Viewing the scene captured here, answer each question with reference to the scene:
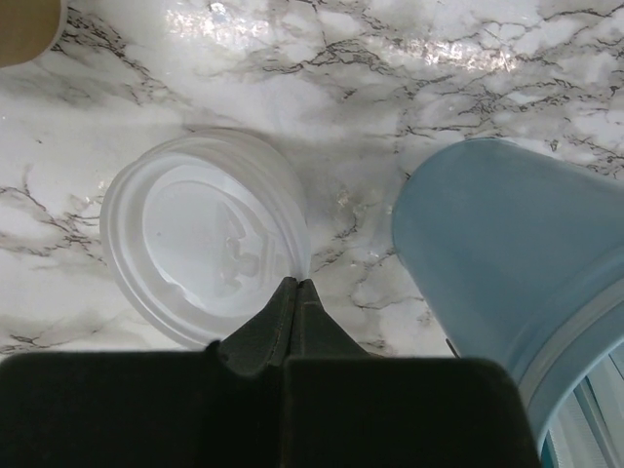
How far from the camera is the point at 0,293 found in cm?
24.6

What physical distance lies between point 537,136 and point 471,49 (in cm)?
6.9

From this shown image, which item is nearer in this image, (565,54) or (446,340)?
(565,54)

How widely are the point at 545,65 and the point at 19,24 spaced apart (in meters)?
0.256

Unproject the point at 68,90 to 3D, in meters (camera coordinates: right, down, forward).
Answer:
(-0.130, -0.078, 0.200)

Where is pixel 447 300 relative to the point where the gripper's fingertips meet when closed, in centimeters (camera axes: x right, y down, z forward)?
(6.6, 0.9, 2.2)

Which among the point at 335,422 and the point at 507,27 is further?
the point at 507,27

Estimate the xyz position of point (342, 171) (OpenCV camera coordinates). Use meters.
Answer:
(0.017, -0.041, 0.231)

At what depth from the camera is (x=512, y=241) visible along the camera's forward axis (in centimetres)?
14.2

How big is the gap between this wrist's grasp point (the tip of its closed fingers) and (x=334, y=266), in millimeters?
111

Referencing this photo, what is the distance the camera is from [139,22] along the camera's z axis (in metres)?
0.190

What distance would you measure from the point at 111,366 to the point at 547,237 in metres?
0.140

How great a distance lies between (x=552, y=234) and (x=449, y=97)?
118 mm

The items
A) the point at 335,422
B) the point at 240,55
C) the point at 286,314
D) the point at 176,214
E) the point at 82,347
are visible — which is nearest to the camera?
the point at 335,422

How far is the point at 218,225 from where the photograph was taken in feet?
0.577

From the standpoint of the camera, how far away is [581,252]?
117 millimetres

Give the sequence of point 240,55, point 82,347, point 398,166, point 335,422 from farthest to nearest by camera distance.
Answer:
point 82,347 → point 398,166 → point 240,55 → point 335,422

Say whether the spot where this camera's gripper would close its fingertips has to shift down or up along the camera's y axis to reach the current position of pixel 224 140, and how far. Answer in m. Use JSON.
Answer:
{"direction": "up", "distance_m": 0.067}

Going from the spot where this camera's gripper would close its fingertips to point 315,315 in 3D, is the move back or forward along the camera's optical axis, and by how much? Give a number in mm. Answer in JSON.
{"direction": "back", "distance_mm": 46}

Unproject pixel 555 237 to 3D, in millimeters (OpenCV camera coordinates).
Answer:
(82, 0, 129)

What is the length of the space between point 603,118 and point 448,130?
3.82 inches

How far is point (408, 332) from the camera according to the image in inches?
11.31

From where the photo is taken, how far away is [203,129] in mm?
214

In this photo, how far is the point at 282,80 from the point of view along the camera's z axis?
20.7 cm

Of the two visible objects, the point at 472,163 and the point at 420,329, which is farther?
the point at 420,329

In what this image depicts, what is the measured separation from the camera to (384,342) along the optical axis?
0.948 ft

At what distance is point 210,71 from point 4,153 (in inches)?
4.91
